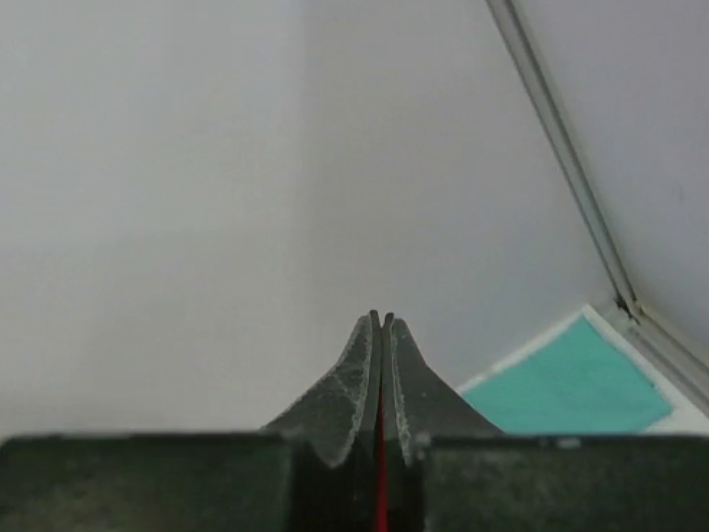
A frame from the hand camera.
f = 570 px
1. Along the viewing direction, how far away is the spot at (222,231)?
28.8 inches
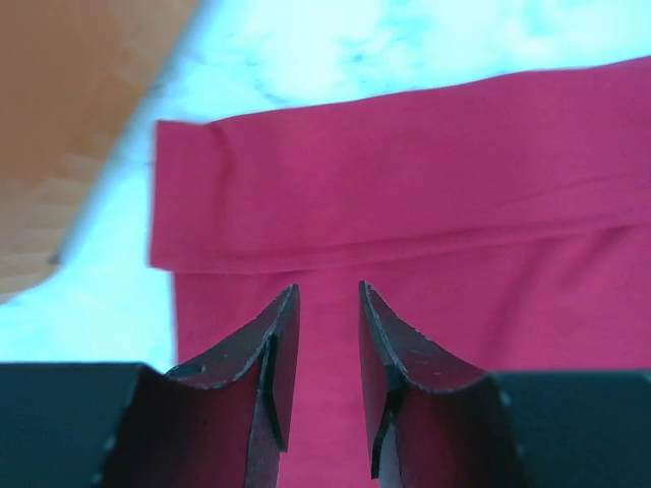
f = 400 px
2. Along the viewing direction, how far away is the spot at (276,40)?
10.6 inches
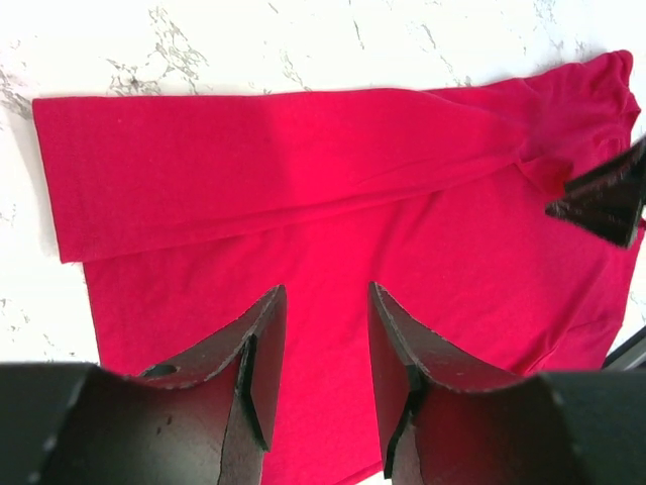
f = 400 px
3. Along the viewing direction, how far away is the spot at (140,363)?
10.6 inches
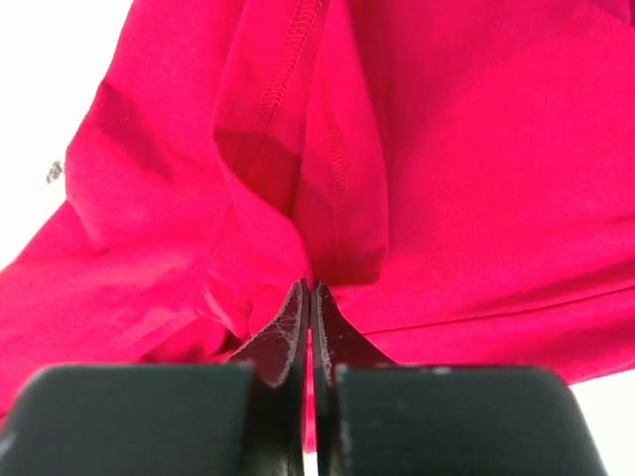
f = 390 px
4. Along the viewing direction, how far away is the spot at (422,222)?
5.7 inches
